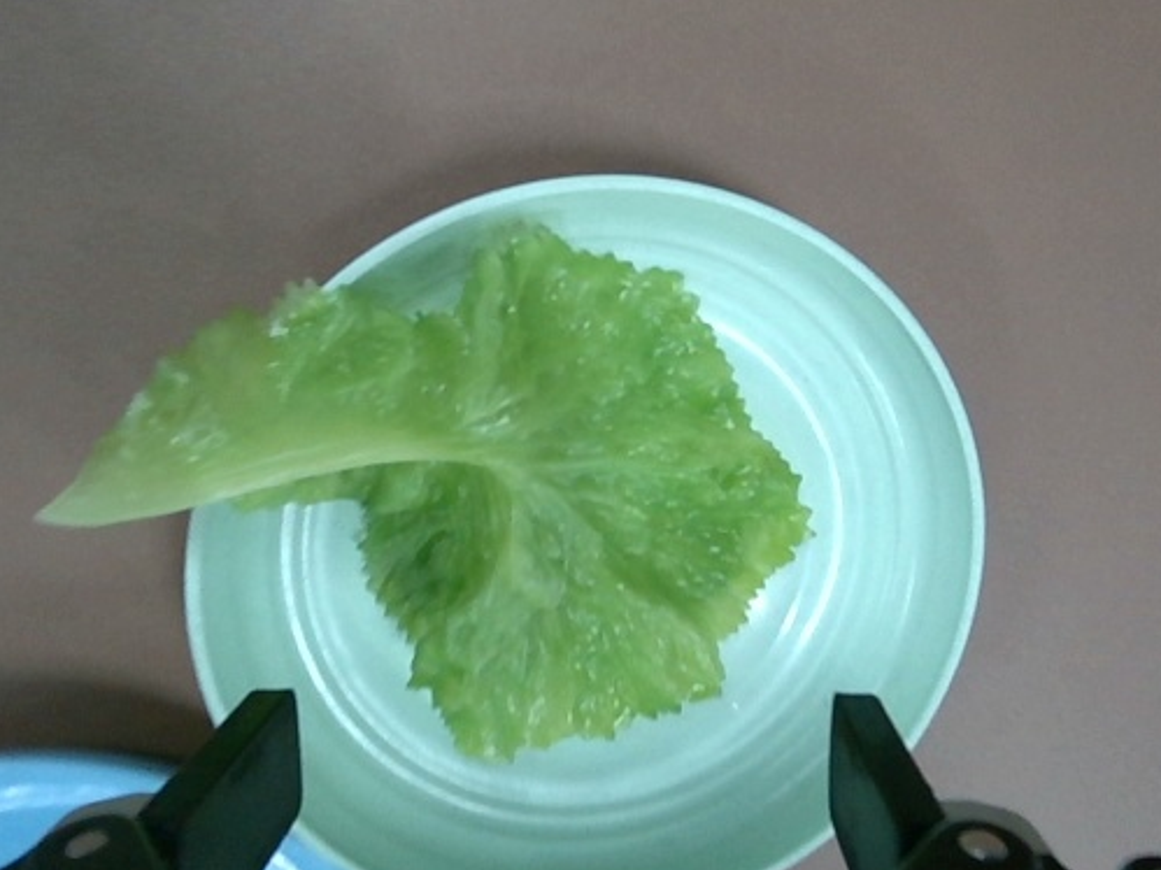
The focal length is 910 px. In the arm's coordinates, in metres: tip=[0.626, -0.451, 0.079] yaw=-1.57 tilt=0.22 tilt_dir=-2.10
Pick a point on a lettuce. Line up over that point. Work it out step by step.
Lettuce: at (545, 512)
Where the gripper would land: (533, 612)
Gap right in the image ~ 0.004 m
Gap up in the image ~ 0.024 m
Image right, in the arm's axes = (cos(yaw), sin(yaw)) = (cos(-1.57), sin(-1.57)) = (0.001, -1.000)
Image up, in the arm's axes = (-sin(yaw), cos(yaw)) = (1.000, 0.001)
Move = gap right * image right + gap up * image up = 0.004 * (0.001, -1.000) + 0.024 * (1.000, 0.001) = (0.024, -0.004) m
Goal = tip + move = (0.626, -0.451) + (0.024, -0.004) = (0.650, -0.455) m
Length of the move = sqrt(0.024**2 + (-0.004)**2) = 0.024 m
Already lined up (within 0.02 m)? 0.024 >= 0.02, so no
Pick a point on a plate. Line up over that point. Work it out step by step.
Plate: at (892, 443)
Where the gripper would land: (533, 612)
Gap right in the image ~ 0.098 m
Gap up in the image ~ 0.034 m
Image right, in the arm's axes = (cos(yaw), sin(yaw)) = (cos(-1.57), sin(-1.57)) = (0.001, -1.000)
Image up, in the arm's axes = (-sin(yaw), cos(yaw)) = (1.000, 0.001)
Move = gap right * image right + gap up * image up = 0.098 * (0.001, -1.000) + 0.034 * (1.000, 0.001) = (0.034, -0.098) m
Goal = tip + move = (0.626, -0.451) + (0.034, -0.098) = (0.660, -0.549) m
Length of the move = sqrt(0.034**2 + (-0.098)**2) = 0.104 m
Already lined up (within 0.02 m)? 0.104 >= 0.02, so no
